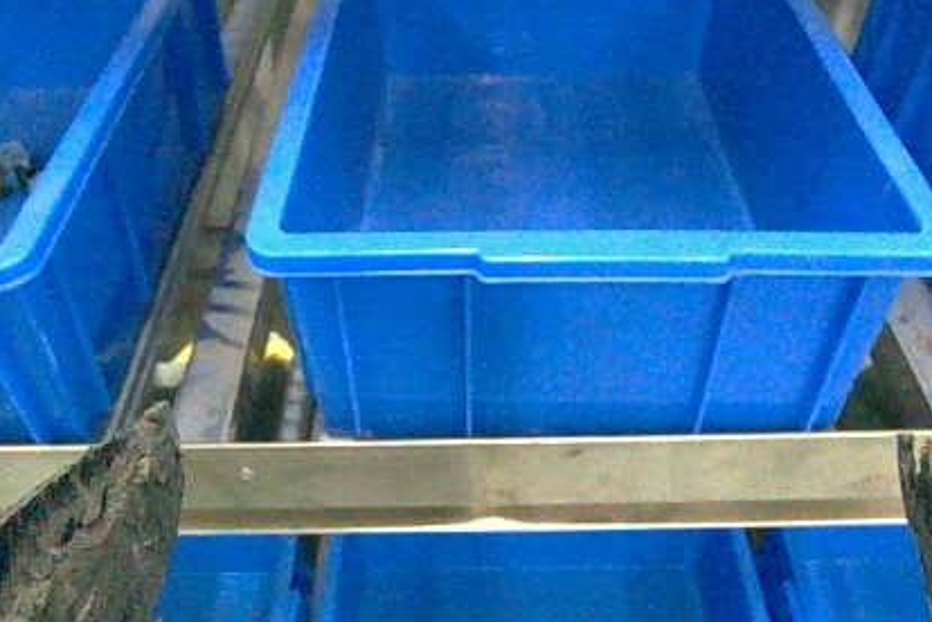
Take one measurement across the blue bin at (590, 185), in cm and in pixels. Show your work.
Physical span ≈ 33.9 cm
Opposite edges: (266, 170), (915, 170)
Span in pixels = 915 - 266 = 649 px
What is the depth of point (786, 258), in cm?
40.7
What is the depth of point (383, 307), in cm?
44.8
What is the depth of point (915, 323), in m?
0.562
